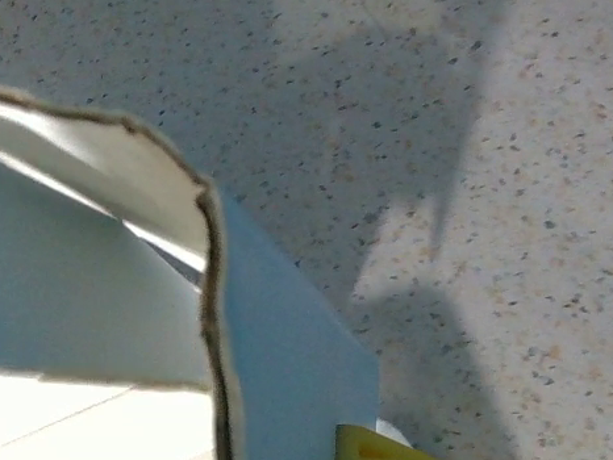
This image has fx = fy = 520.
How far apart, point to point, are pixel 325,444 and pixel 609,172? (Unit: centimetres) about 15.6 centimetres
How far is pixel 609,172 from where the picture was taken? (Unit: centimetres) about 18.0 centimetres
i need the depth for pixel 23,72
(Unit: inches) about 9.8 inches
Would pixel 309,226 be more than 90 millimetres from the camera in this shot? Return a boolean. true
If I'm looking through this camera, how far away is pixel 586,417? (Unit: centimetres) about 15.4 centimetres
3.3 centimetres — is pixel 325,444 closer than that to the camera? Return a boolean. false
